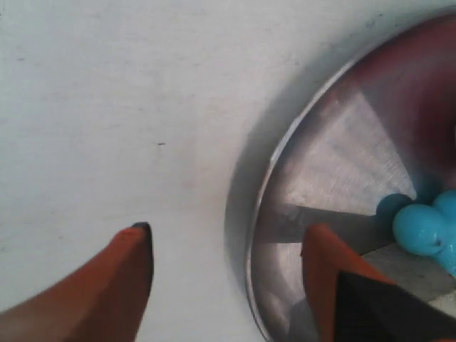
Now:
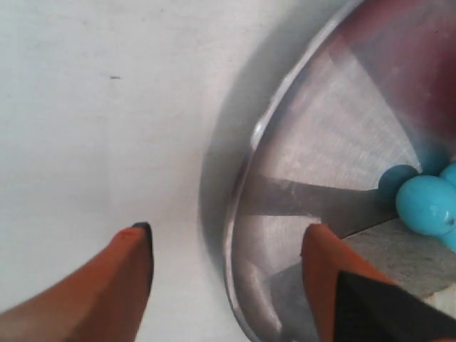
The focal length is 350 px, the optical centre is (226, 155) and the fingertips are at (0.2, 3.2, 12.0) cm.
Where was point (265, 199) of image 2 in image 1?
[278, 226]
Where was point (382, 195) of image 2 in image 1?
[381, 221]
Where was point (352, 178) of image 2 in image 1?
[354, 204]
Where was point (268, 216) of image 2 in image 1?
[281, 244]
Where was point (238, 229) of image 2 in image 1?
[256, 256]
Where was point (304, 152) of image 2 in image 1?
[312, 180]
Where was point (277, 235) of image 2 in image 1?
[291, 262]
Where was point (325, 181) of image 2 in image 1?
[330, 206]
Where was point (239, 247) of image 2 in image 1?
[259, 276]
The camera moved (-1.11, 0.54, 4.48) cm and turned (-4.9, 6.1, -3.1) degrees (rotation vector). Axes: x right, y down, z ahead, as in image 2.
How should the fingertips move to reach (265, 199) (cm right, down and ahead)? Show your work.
In image 1: (278, 226)
Lens distortion: small
Corrected for the turn = (278, 226) rotated by (4.9, -6.1, 3.1) degrees = (237, 196)
Disparity in x = 237 − 265 = -28 px
Pixels from centre = 237 − 226 = 11 px
Depth = (focal length × move right − pixels from centre × move ahead) / disparity = (350 × (-1.11) − 11 × 4.48) / (-28) = (-388.5 − 49.28) / (-28) = -437.78 / (-28) = 15.6 cm
Right of the camera = (x − centre x) × depth / focal length = (265 − 226) × 15.6 / 350 = 1.7 cm
Down from the camera = (y − centre y) × depth / focal length = (199 − 155) × 15.6 / 350 = 2.0 cm
From the fingertips = (right, down, depth) − fingertips = (1.7, 2.0, 15.6) − (0.2, 3.2, 12.0) = (1.5, -1.2, 3.6) cm
Would closing now pinch that exact spot? no
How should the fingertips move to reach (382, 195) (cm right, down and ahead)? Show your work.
In image 1: (381, 221)
Lens distortion: small
Corrected for the turn = (381, 221) rotated by (4.9, -6.1, 3.1) degrees = (334, 195)
Disparity in x = 334 − 382 = -48 px
Pixels from centre = 334 − 226 = 108 px
Depth = (focal length × move right − pixels from centre × move ahead) / disparity = (350 × (-1.11) − 108 × 4.48) / (-48) = (-388.5 − 483.84) / (-48) = -872.34 / (-48) = 18.2 cm
Right of the camera = (x − centre x) × depth / focal length = (382 − 226) × 18.2 / 350 = 8.1 cm
Down from the camera = (y − centre y) × depth / focal length = (195 − 155) × 18.2 / 350 = 2.1 cm
From the fingertips = (right, down, depth) − fingertips = (8.1, 2.1, 18.2) − (0.2, 3.2, 12.0) = (7.9, -1.1, 6.2) cm
Would closing now pinch that exact spot? no
